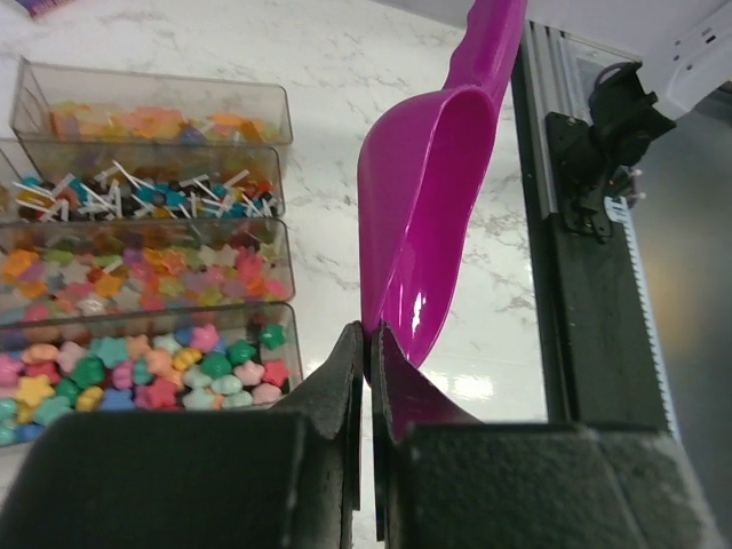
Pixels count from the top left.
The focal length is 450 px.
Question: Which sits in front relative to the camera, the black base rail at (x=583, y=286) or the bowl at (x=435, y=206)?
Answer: bowl

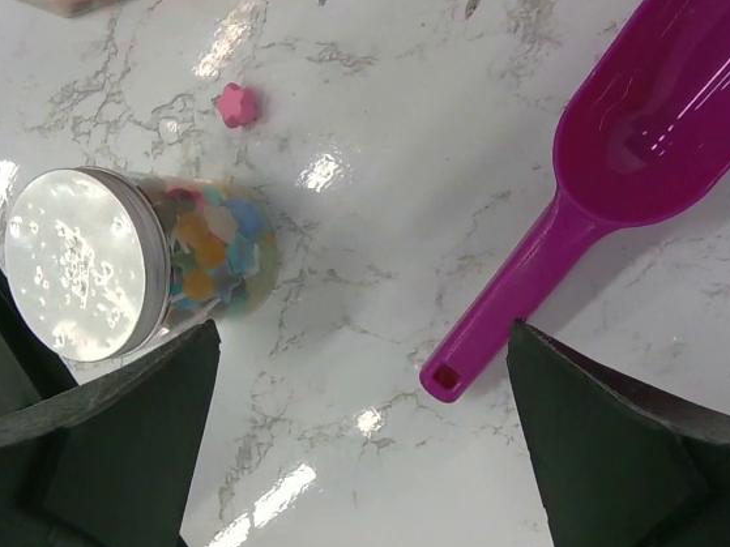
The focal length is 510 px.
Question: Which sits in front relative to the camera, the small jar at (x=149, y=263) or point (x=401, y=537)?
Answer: small jar at (x=149, y=263)

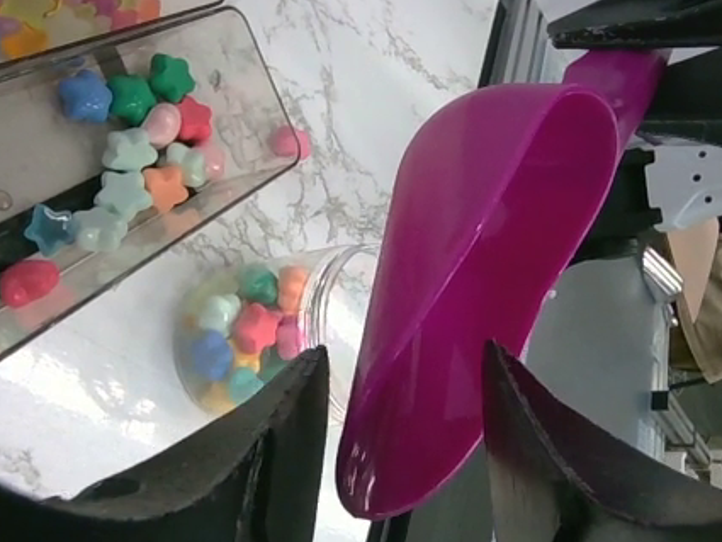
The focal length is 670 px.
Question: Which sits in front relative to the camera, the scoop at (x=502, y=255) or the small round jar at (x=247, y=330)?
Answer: scoop

